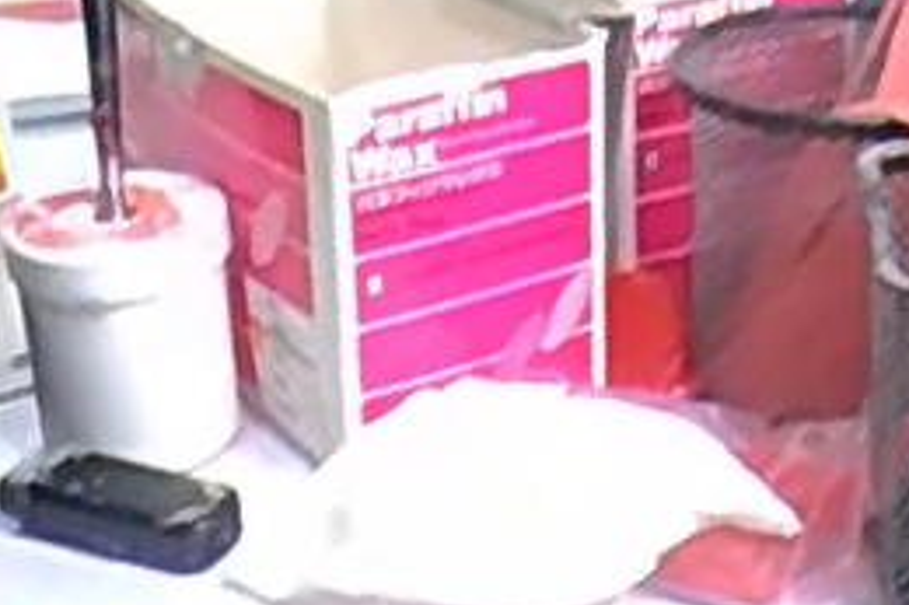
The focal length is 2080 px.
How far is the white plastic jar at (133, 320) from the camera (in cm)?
52.8
